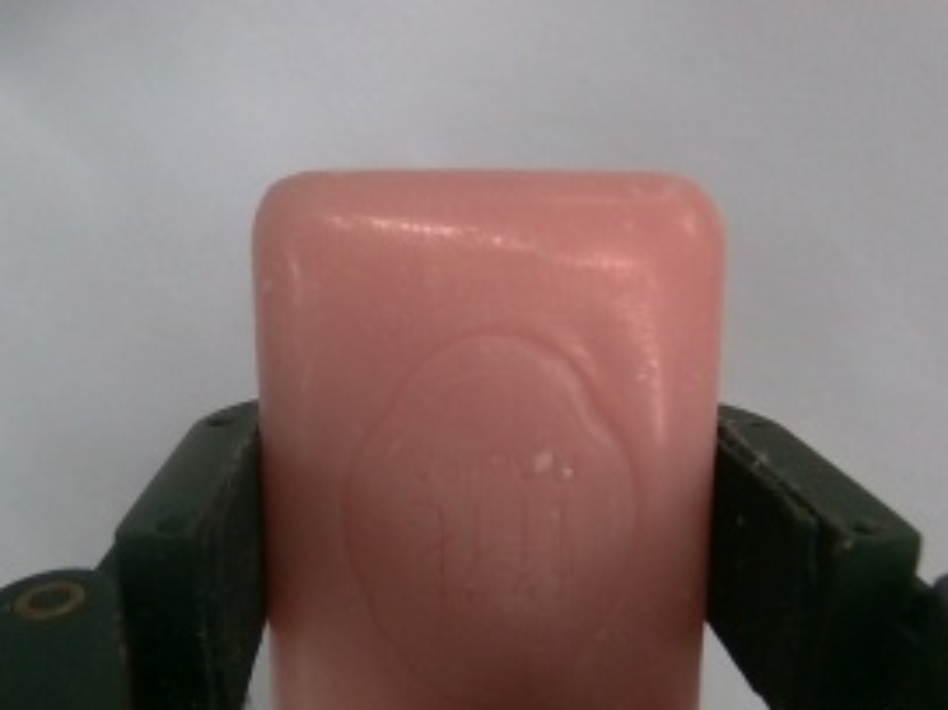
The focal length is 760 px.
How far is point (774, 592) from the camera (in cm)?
7.3
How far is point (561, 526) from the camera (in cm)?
7.6
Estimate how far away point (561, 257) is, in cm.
7.2
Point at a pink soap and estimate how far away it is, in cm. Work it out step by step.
Pixel: (487, 302)
Endpoints: (267, 491), (708, 491)
Apparent size = 708 - 267 = 441 px
True size ≈ 4.5 cm
Distance = focal length * true size / apparent size = 760 * 4.5 / 441 = 7.8 cm
